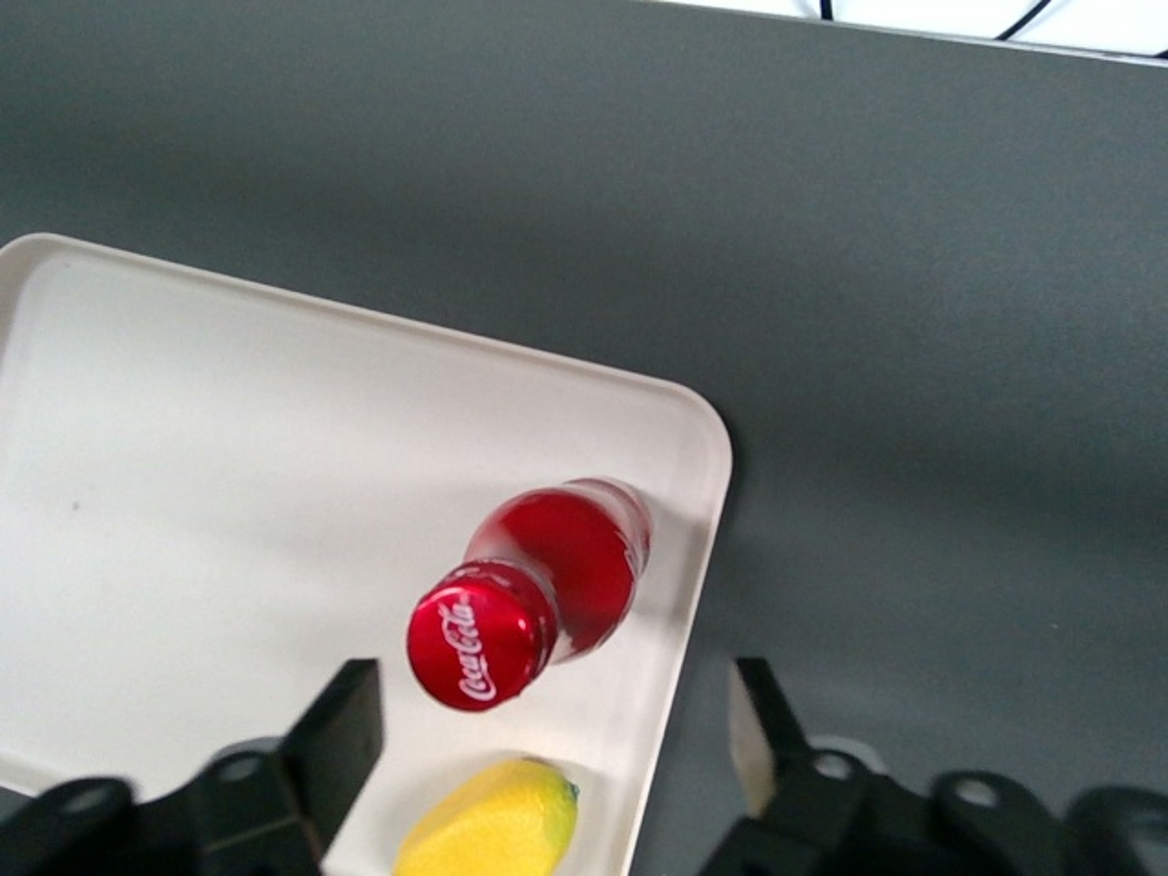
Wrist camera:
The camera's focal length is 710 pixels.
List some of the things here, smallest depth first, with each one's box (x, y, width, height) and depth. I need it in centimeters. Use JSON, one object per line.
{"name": "red coca-cola bottle", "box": [407, 478, 245, 234], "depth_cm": 17.8}
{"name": "yellow lemon", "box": [392, 759, 187, 117], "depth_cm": 27.8}
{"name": "white tray", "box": [0, 235, 730, 641], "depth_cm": 33.8}

